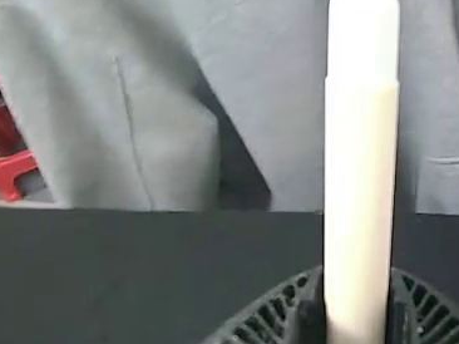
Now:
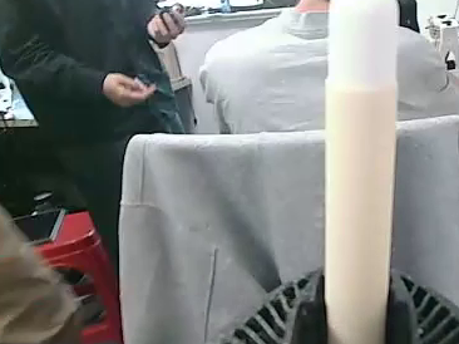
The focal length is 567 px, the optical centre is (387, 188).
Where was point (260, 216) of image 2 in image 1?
[162, 4]
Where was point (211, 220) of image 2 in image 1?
[98, 16]
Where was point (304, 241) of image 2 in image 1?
[229, 34]
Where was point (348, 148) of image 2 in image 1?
moved
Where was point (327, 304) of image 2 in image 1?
moved
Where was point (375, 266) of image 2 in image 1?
moved
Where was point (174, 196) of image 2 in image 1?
out of view
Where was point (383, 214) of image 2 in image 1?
moved
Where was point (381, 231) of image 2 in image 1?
moved
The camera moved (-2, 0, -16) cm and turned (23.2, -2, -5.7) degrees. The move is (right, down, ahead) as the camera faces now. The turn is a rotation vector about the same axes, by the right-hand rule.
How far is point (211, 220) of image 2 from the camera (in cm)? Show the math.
Same point in image 1: (98, 16)
Lens distortion: small
Without the rotation = (98, 16) rotated by (-23.2, 2, 5.7) degrees = (141, 226)
Parallax in x = 141 - 211 = -70 px
Pixels from centre = 141 - 387 = -246 px
Depth = (focal length × move right - pixels from centre × move ahead) / parallax = (567 × (-2) - (-246) × (-16)) / (-70) = (-1134 - 3936) / (-70) = -5070 / (-70) = 72.4 cm
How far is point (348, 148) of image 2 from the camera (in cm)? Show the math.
Same point in image 1: it moved, so can't triangulate
Depth ≈ 11.2 cm
